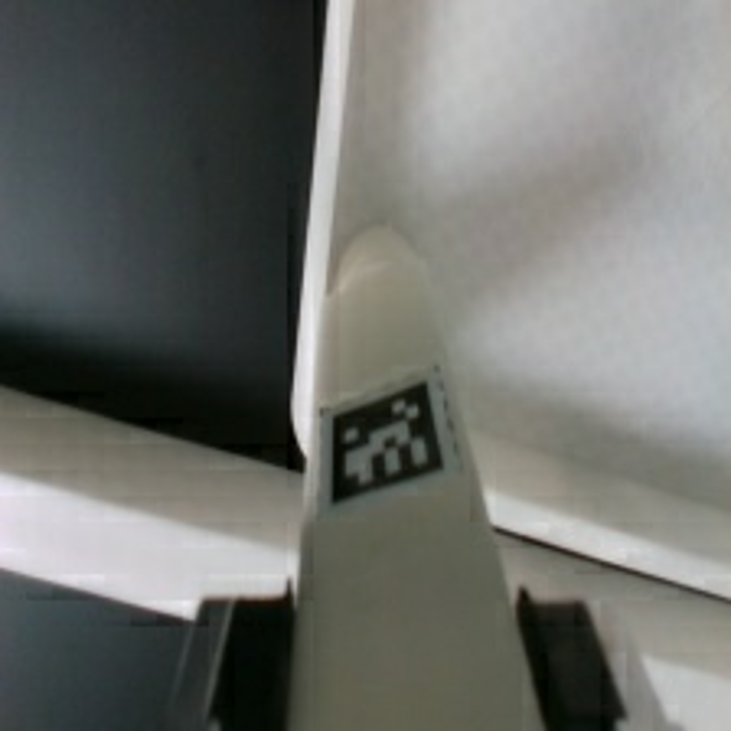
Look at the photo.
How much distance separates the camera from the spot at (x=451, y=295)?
Around 7 in.
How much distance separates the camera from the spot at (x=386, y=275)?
Around 5 in.
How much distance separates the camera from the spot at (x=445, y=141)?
Around 6 in.
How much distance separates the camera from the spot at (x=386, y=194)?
Around 7 in.
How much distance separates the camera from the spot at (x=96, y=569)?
Around 7 in.
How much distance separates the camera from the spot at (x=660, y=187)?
Around 7 in.
